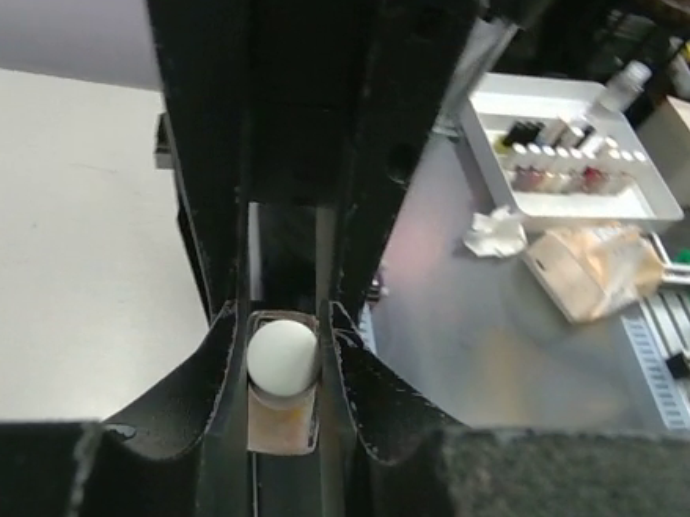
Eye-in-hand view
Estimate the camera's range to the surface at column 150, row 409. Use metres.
approx. 0.084 m
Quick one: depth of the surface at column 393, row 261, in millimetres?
approx. 721 mm
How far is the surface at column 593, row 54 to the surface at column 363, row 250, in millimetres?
approx. 2380 mm
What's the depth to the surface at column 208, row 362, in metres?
approx. 0.103 m
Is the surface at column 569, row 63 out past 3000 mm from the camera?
no
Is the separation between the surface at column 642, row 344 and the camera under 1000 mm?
yes
